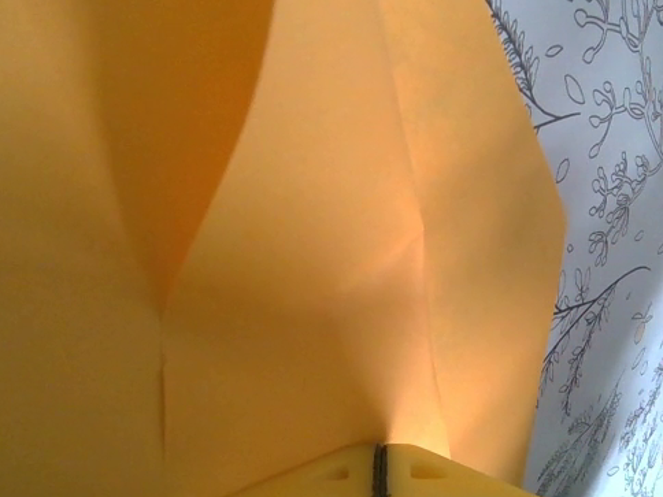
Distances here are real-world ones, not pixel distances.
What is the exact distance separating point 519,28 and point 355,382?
0.069 metres

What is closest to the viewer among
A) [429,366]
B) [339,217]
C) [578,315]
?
[339,217]

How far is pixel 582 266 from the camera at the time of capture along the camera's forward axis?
0.136m

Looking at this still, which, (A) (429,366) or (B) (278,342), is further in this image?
(A) (429,366)

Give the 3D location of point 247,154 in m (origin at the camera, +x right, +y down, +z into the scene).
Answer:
(-0.010, -0.011, 0.064)

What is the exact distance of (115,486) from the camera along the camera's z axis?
6.1 centimetres

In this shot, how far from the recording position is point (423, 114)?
82 mm

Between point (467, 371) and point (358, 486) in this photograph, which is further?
point (467, 371)

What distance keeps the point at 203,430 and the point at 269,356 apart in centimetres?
1.2

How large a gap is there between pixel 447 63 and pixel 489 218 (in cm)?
3.1

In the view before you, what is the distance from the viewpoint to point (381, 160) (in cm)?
7.7

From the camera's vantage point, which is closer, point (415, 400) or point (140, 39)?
point (140, 39)

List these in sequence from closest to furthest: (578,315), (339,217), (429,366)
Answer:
(339,217) → (429,366) → (578,315)

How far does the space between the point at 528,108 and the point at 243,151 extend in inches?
2.55

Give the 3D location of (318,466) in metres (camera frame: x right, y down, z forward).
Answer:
(-0.002, 0.033, 0.079)

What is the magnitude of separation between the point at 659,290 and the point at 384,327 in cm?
15.0

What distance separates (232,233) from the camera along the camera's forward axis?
0.064 metres

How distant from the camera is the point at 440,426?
102 millimetres

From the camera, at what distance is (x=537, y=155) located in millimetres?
109

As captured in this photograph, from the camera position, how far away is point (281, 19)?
0.207 ft

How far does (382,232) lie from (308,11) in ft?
0.104

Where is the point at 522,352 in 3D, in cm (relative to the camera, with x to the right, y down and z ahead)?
(4.5, 2.4, 12.1)

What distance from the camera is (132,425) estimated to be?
6.1 centimetres
